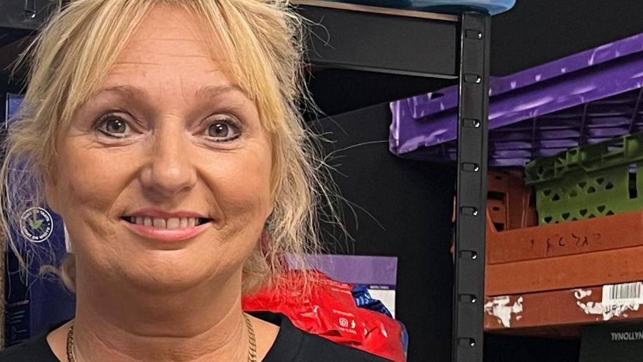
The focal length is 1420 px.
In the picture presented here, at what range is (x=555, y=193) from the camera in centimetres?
257

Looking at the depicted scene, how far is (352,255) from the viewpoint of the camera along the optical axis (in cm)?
240

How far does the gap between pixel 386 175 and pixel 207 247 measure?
4.78 feet

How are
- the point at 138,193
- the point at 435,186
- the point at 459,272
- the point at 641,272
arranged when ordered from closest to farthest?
the point at 138,193 → the point at 459,272 → the point at 641,272 → the point at 435,186

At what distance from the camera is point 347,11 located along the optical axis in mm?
1570

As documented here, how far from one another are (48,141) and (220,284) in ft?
0.65

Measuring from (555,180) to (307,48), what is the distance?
1119 millimetres

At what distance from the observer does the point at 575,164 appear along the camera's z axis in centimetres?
247

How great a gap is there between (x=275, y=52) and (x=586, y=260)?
1185mm

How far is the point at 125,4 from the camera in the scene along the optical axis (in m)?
1.26

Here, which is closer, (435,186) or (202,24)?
(202,24)

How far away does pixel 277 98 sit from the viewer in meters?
1.28

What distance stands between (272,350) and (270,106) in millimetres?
238

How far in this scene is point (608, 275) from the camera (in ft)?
7.66

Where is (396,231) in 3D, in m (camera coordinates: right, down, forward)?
(0.14, 0.09, 2.61)

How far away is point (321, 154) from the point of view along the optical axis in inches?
92.0

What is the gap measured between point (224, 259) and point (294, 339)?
180mm

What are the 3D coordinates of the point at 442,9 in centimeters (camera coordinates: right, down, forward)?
(14, -20, 162)

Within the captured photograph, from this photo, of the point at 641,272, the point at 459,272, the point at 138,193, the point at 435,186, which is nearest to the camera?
the point at 138,193

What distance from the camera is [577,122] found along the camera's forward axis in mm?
2371

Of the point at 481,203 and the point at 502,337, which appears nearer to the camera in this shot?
the point at 481,203

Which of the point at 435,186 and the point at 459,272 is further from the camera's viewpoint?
the point at 435,186

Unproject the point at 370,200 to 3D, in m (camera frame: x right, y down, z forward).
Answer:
(0.09, 0.04, 2.62)
